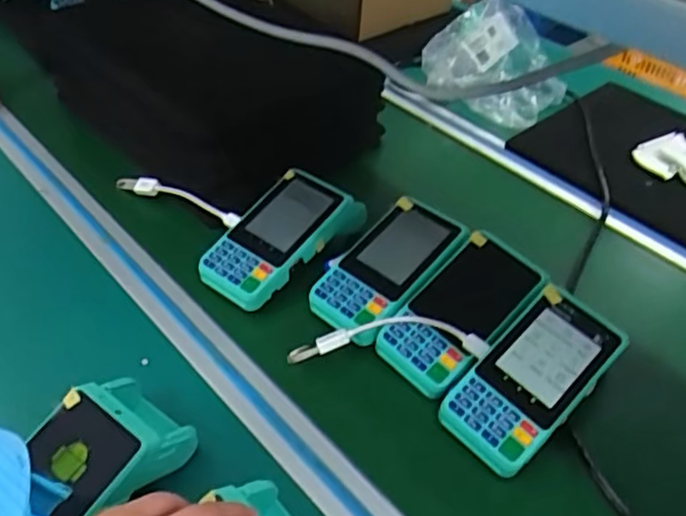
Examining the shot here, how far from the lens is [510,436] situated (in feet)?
1.532

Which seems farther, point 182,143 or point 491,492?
point 182,143

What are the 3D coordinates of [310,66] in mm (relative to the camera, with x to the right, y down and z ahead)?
(-35, -202, 672)

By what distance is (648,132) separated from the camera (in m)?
0.807

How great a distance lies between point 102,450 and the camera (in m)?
0.414

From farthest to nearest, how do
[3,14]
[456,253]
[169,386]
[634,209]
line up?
1. [3,14]
2. [634,209]
3. [456,253]
4. [169,386]

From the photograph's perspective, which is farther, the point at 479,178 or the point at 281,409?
the point at 479,178

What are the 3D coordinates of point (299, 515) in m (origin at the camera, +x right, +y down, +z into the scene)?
(-0.030, 0.178, 0.441)

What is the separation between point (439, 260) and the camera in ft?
1.861

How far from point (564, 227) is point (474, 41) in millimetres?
301

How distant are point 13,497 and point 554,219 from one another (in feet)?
2.003

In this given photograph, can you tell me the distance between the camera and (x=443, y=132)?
0.799 metres

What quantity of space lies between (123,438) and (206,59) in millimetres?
389

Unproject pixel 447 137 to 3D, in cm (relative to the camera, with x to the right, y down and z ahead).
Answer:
(13.1, -15.0, 79.9)

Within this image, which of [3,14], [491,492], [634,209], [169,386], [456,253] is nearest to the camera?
[491,492]

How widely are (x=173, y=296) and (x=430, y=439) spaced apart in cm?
26.4

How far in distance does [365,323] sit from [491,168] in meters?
0.333

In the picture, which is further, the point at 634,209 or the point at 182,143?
the point at 634,209

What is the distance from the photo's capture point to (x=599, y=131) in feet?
2.632

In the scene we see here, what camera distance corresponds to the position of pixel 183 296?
586 mm

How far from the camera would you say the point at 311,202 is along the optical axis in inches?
24.25

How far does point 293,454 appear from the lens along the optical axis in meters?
0.477

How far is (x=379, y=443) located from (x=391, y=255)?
16.9 cm
